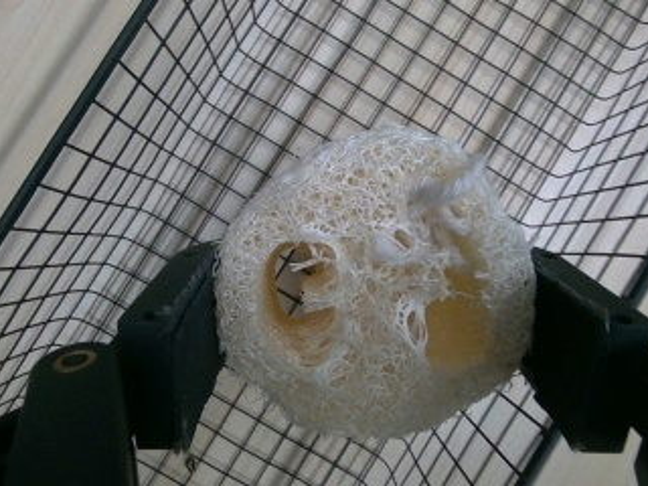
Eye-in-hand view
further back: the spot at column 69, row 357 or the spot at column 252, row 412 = spot at column 252, row 412
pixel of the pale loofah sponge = column 377, row 312
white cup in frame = no
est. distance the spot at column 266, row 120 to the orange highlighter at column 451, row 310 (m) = orange highlighter not visible
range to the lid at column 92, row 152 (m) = can't see any lid
